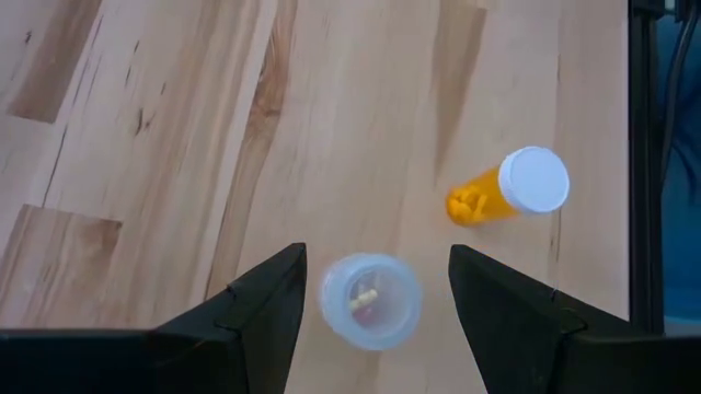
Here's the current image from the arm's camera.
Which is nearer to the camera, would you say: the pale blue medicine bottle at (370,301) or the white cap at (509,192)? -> white cap
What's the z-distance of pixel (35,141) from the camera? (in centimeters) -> 16.9
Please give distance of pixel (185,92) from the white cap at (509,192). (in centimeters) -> 16.6
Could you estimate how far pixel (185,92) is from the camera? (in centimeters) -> 18.6
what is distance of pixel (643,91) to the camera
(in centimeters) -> 23.9
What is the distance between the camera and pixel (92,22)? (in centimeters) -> 18.5
